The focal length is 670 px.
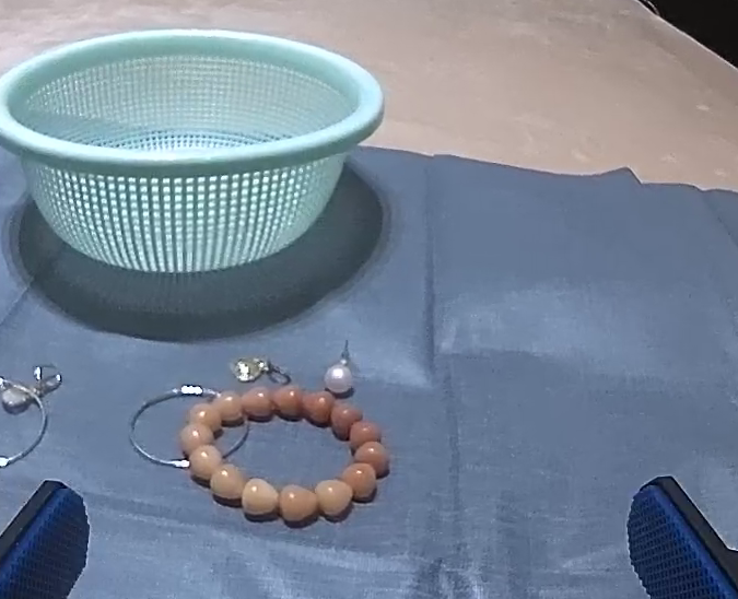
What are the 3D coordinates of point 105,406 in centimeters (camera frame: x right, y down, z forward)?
(-10.3, 4.2, 24.7)

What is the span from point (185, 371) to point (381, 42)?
53.1 centimetres

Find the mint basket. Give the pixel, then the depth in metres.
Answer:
(182, 116), 0.419 metres

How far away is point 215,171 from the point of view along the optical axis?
25.5 centimetres

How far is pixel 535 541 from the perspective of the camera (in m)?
0.21

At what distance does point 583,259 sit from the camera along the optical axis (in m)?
0.35

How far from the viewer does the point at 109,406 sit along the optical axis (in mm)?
248

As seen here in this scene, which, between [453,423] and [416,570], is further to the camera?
[453,423]

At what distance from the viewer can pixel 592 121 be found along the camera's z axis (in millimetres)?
544

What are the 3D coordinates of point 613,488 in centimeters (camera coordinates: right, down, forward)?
(9.2, 7.0, 23.3)

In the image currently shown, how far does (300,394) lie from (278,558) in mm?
71

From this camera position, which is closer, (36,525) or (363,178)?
(36,525)

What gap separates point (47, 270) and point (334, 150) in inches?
6.24

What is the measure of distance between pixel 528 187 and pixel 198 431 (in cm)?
27.5

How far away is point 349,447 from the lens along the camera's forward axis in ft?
0.80

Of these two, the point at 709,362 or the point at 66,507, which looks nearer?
the point at 66,507

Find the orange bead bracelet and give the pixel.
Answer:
(285,450)

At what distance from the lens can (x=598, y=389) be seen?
27.6 cm

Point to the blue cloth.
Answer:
(570, 336)

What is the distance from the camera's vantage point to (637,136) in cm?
53.0
